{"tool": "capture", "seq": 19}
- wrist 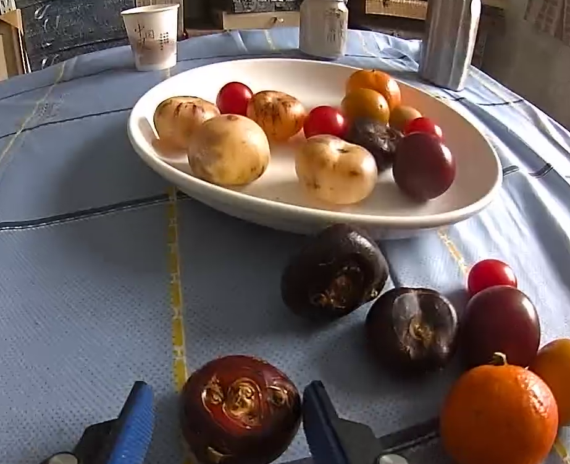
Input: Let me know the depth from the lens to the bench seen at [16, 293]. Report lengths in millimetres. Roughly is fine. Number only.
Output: 159
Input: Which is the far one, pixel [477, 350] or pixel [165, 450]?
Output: pixel [477, 350]
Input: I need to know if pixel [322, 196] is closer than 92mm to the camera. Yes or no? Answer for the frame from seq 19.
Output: No
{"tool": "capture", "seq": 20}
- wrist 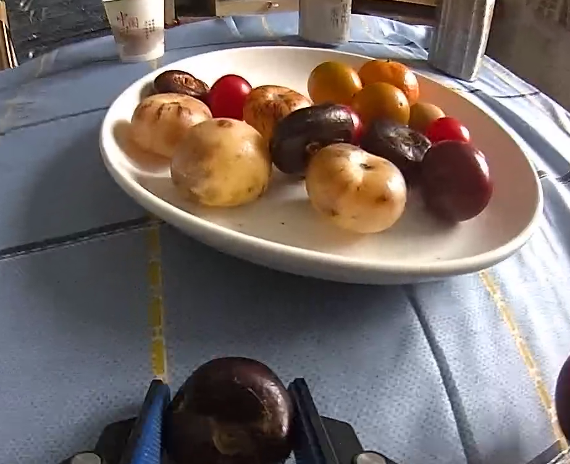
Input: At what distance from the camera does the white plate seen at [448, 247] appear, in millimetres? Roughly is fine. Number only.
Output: 170
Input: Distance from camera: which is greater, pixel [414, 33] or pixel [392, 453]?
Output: pixel [414, 33]
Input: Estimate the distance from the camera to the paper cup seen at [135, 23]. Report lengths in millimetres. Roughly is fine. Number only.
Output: 351
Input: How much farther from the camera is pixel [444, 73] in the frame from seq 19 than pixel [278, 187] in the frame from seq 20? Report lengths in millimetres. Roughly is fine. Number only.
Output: 262
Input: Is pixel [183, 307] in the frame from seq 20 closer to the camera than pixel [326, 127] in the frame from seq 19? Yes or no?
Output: Yes
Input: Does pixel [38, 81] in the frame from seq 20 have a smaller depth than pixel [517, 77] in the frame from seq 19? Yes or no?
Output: Yes
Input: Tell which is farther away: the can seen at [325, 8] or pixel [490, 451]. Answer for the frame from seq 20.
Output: can seen at [325, 8]
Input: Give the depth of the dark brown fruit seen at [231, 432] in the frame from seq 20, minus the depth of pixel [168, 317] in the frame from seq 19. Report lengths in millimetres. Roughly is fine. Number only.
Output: -68
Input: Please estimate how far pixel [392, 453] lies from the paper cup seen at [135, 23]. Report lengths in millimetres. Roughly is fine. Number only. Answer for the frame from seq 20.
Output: 435
